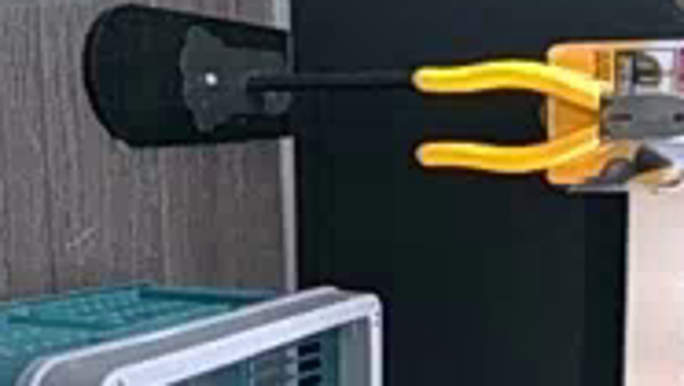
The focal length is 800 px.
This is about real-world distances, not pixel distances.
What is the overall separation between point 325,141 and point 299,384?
229 mm

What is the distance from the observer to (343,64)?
60.5 cm

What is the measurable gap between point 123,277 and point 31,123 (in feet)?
0.334

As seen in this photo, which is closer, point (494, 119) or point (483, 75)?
point (483, 75)

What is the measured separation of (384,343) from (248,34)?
24.0 centimetres

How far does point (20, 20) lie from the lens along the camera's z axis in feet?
1.372

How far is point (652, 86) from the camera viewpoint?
37.2 cm

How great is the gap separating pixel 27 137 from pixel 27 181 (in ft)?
0.070

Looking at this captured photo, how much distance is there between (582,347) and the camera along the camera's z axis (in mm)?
512

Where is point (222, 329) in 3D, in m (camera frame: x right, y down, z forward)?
(-0.045, 0.054, 0.318)

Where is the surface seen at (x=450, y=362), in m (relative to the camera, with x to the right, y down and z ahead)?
(0.079, 0.122, 0.561)

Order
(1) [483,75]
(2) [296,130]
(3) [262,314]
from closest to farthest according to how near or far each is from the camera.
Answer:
(3) [262,314], (1) [483,75], (2) [296,130]

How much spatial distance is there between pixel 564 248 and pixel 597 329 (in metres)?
0.059

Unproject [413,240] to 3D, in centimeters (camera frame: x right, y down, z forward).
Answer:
(5.3, 3.5, 57.7)

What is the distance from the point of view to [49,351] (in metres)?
0.291

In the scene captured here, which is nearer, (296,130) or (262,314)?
(262,314)

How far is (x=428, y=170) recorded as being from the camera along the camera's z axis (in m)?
0.570

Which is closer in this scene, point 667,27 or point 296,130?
point 667,27

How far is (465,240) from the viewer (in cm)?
55.5

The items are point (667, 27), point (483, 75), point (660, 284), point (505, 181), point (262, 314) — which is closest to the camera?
point (262, 314)

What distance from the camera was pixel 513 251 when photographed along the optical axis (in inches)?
21.19

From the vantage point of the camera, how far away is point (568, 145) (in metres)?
0.387

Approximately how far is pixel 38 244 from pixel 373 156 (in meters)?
0.249
